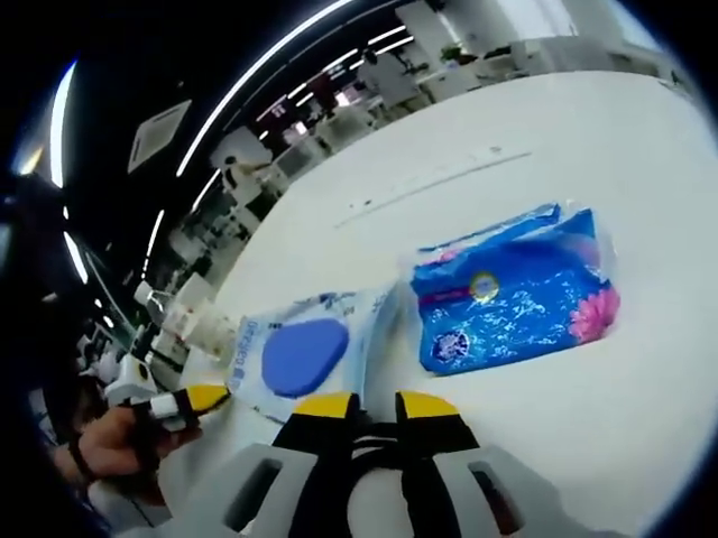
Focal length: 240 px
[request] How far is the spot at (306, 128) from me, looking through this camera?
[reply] around 2.781 meters
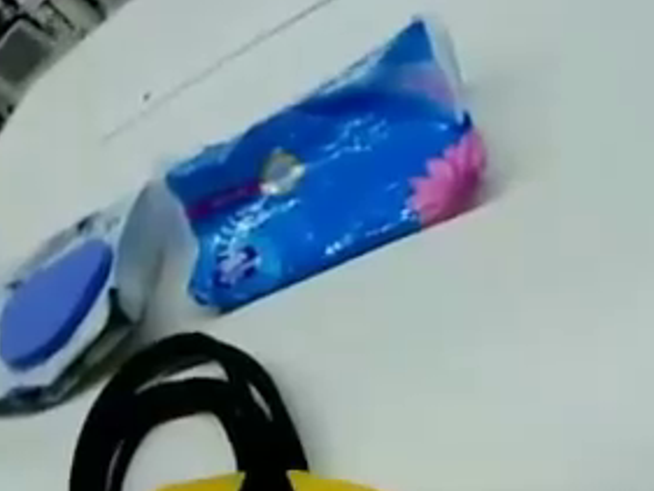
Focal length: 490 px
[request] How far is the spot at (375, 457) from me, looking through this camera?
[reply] around 0.128 meters
